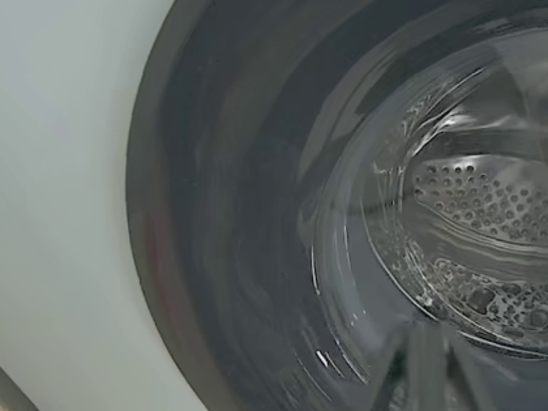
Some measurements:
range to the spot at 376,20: 0.298 metres
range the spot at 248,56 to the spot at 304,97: 0.031 metres
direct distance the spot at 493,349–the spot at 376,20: 0.236 metres
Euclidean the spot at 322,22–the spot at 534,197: 0.160 metres
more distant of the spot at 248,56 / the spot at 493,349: the spot at 493,349
